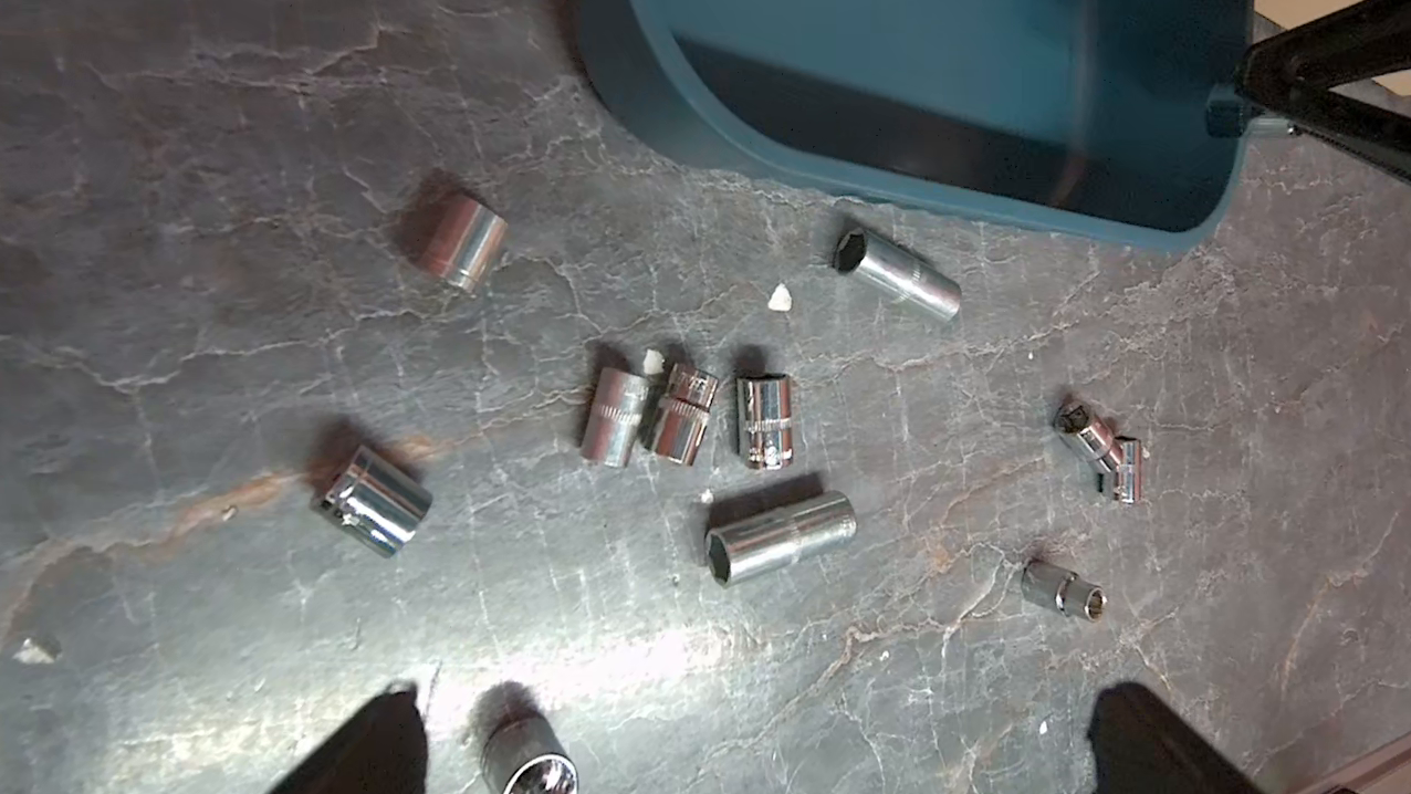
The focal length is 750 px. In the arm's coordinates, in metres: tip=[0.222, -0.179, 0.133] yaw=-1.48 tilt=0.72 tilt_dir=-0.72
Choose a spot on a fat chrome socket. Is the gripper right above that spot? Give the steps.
Fat chrome socket: at (370, 503)
Where the gripper would land: (508, 506)
Offset right in the picture ~ -0.034 m
Offset up in the picture ~ 0.009 m
Picture right, in the arm's axes = (cos(yaw), sin(yaw)) = (cos(-1.48), sin(-1.48)) = (0.091, -0.996)
Picture up, in the arm's axes = (-sin(yaw), cos(yaw)) = (0.996, 0.091)
Move = offset right * picture right + offset up * picture up = -0.034 * (0.091, -0.996) + 0.009 * (0.996, 0.091) = (0.006, 0.035) m
Target = tip + move = (0.222, -0.179) + (0.006, 0.035) = (0.228, -0.144) m
Length of the move = sqrt(0.006**2 + 0.035**2) = 0.036 m
Lined up (within 0.02 m)? 0.036 >= 0.02, so no
